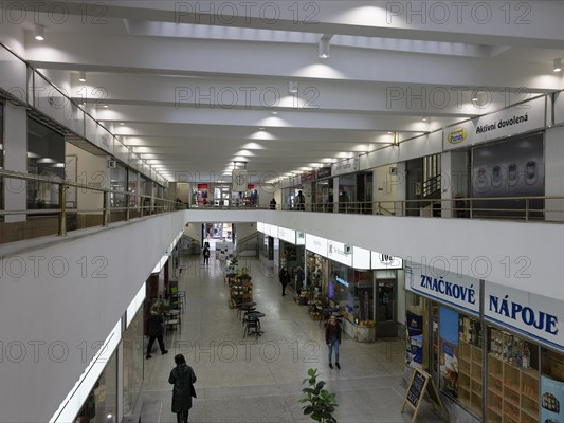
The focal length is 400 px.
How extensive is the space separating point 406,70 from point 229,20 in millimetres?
3681

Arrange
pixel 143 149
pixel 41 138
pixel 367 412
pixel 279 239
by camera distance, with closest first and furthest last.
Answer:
pixel 41 138 < pixel 367 412 < pixel 143 149 < pixel 279 239

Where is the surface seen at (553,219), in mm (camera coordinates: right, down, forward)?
(5441, 159, 8066)

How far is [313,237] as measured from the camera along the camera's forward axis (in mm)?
17217

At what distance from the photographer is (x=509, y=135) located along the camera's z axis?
891 cm

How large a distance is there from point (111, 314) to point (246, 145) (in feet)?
39.0

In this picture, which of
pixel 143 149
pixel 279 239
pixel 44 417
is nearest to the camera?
pixel 44 417

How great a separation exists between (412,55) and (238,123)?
5171 mm

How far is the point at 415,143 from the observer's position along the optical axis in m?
12.8

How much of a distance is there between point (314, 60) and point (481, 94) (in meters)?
4.80

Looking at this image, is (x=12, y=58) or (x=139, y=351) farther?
(x=139, y=351)

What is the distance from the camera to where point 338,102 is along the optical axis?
892cm

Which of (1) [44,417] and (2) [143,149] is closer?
(1) [44,417]

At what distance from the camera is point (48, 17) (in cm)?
552

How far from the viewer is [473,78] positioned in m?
7.36

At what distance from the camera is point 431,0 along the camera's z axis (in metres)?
5.14

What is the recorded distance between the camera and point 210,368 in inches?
411

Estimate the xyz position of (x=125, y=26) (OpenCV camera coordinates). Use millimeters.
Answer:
(-2192, -2584, 5585)

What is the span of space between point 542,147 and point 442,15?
465cm

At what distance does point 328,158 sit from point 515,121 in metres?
11.1

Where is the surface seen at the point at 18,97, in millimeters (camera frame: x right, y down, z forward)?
(-3625, -1565, 5478)

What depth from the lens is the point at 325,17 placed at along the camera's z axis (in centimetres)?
486

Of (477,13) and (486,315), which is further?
(486,315)
